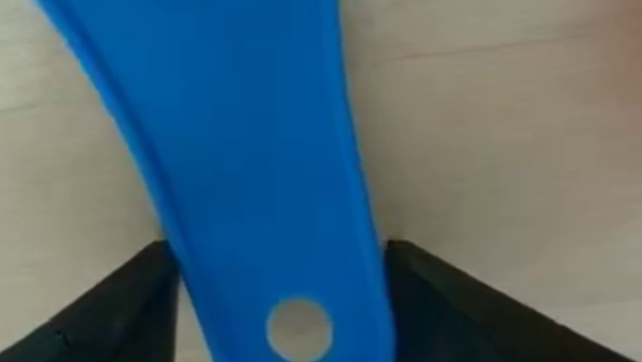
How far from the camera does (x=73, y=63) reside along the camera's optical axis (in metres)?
0.097

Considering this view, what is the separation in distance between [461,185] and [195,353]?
0.185 ft

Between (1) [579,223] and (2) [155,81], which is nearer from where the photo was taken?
(2) [155,81]

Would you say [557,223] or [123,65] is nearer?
[123,65]

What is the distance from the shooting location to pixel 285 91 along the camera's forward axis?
9.6 cm

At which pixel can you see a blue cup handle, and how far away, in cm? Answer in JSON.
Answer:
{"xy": [263, 187], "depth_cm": 10.1}

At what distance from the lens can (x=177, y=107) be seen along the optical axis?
0.310ft

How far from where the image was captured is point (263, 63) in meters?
0.094

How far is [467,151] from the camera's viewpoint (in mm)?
112

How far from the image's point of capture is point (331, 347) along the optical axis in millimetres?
113

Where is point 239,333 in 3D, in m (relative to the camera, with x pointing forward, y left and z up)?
(0.109, 0.014, -0.025)

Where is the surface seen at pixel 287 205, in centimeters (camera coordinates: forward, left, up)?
(10.3, 0.6, -0.4)

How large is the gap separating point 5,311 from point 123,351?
0.056 m

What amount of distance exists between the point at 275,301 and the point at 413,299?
0.024 meters

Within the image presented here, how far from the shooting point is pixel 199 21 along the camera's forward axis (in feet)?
0.295

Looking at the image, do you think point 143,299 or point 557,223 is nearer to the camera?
point 143,299

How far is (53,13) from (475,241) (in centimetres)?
7.9

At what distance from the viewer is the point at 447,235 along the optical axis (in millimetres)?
117
